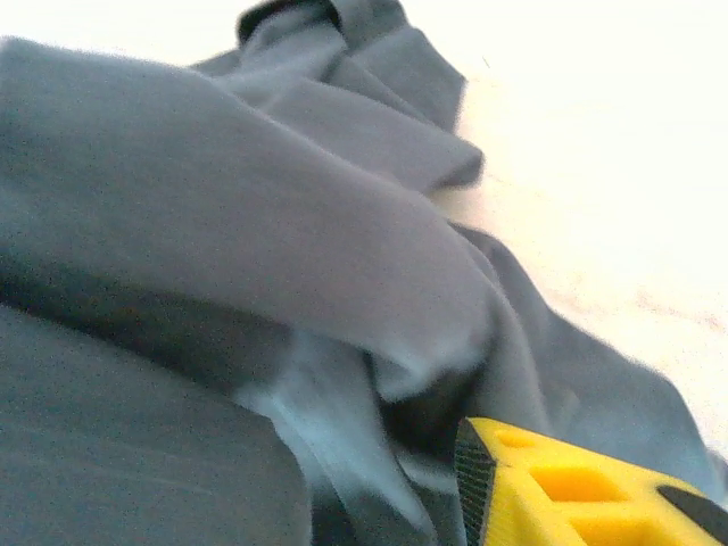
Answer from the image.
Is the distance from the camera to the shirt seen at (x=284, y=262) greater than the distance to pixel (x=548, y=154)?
nope
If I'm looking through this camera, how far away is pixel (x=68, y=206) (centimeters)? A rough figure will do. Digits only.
6
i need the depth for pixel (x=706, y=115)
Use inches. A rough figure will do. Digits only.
9
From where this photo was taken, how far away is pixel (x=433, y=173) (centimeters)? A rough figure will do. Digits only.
17
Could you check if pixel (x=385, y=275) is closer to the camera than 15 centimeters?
yep
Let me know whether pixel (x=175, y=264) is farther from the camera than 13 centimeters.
nope
